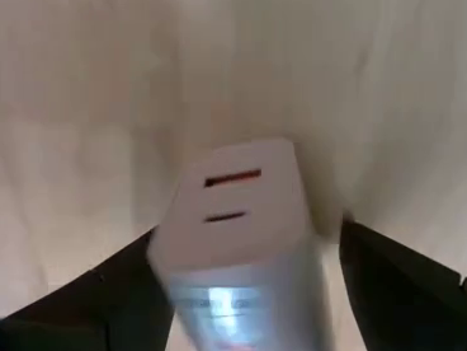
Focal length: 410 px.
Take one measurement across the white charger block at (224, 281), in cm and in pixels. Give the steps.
Actual size ≈ 2.8 cm
Edge pixels: (168, 293), (319, 263)
Size in the image = √((319 − 168)² + (293 − 263)²) = 154 px
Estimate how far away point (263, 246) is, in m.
0.07
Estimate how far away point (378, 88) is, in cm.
8.5
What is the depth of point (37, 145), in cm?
9.9
